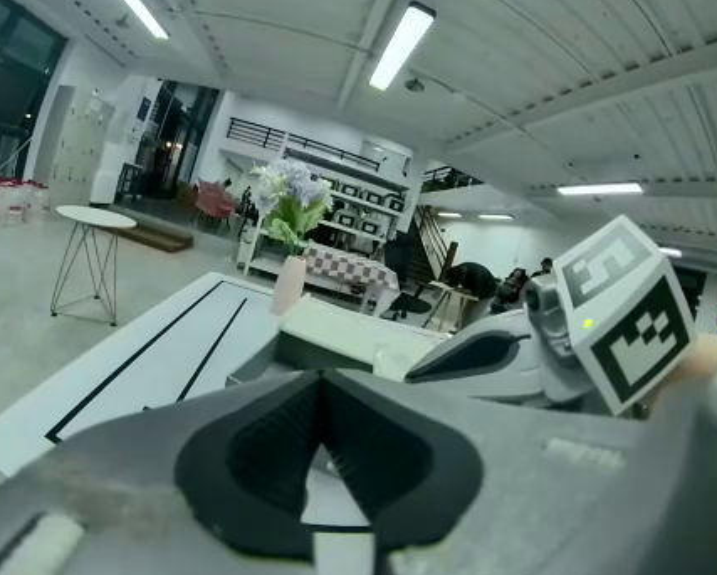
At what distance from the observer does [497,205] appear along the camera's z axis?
4.387 metres

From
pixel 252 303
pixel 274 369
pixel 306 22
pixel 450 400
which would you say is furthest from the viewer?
pixel 306 22

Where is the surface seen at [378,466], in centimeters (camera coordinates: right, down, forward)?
(0.9, 6.0, 8.1)

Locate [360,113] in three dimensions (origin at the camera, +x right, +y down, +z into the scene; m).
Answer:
(0.104, -2.394, 3.021)

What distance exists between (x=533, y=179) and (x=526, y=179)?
0.379 ft

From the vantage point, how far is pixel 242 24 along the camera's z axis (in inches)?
59.03

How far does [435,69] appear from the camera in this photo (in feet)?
6.204

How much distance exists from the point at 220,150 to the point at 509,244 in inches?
212.50

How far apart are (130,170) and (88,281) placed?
9.499 feet

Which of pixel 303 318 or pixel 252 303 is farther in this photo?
pixel 252 303

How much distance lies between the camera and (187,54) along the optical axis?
185.5 centimetres

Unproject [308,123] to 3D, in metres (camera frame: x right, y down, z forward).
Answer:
(-0.691, -2.446, 3.225)

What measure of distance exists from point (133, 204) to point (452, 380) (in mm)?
4871

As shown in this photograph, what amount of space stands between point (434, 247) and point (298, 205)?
444.6 centimetres

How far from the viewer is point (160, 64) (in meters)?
2.034

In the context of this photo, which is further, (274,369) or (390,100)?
(390,100)

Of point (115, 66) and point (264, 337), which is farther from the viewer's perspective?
point (115, 66)

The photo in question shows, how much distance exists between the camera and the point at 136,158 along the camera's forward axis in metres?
2.840

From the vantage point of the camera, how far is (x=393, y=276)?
2177mm

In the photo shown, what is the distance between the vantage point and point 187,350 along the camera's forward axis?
0.284m

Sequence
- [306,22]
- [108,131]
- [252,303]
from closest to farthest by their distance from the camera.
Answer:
[252,303] < [306,22] < [108,131]

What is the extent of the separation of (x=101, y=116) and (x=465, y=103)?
4800 millimetres

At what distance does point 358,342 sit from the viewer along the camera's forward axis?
0.342 metres
